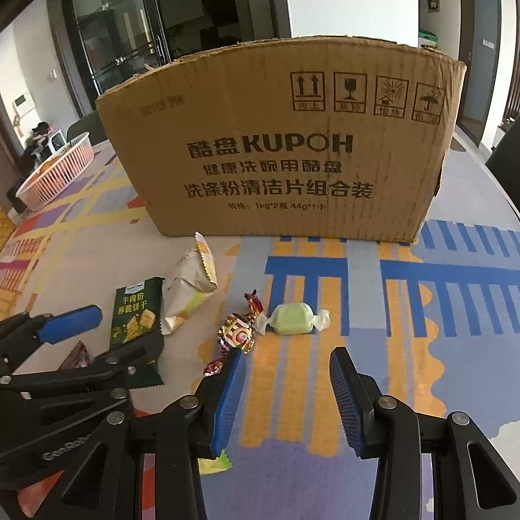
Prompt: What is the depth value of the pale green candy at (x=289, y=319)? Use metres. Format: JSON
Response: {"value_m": 0.160}

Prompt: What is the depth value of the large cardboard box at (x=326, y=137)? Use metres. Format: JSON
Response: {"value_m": 0.127}

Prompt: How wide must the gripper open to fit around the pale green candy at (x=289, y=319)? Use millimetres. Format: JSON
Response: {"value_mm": 20}

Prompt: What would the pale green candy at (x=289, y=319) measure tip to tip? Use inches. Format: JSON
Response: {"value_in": 1.1}

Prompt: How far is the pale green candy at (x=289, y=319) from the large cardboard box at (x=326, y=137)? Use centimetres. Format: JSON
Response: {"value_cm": 11.2}

